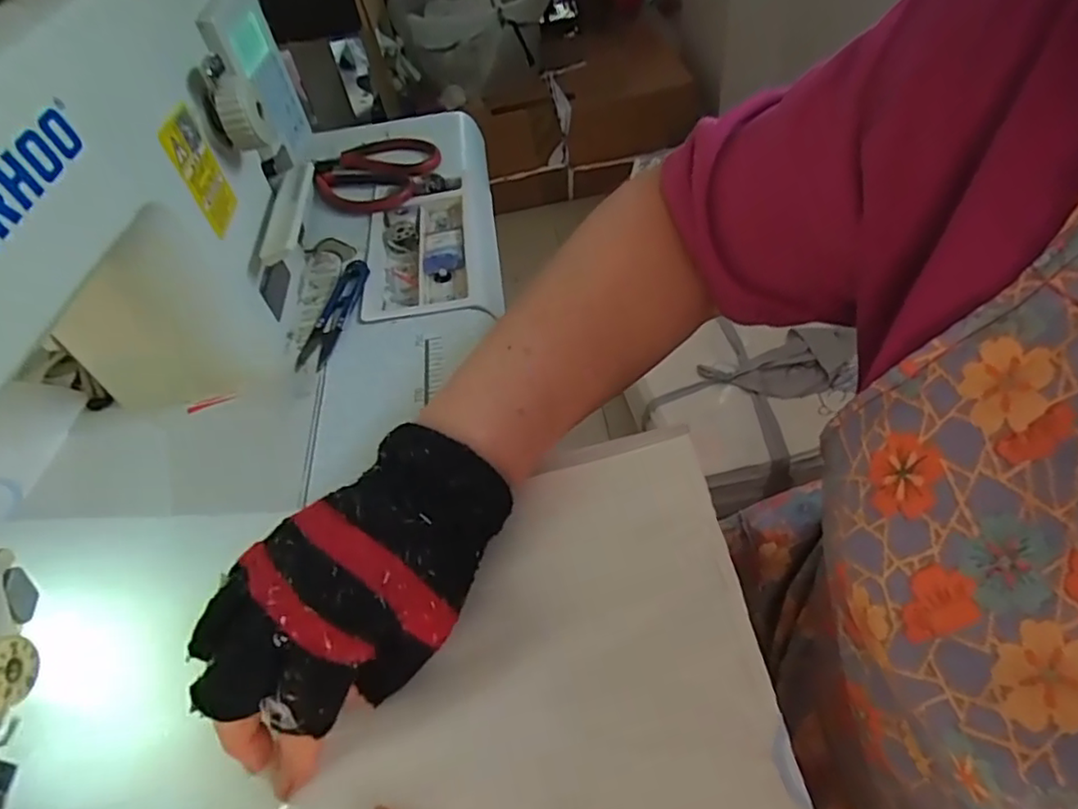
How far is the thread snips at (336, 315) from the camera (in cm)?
45.7
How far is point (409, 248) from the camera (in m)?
0.505
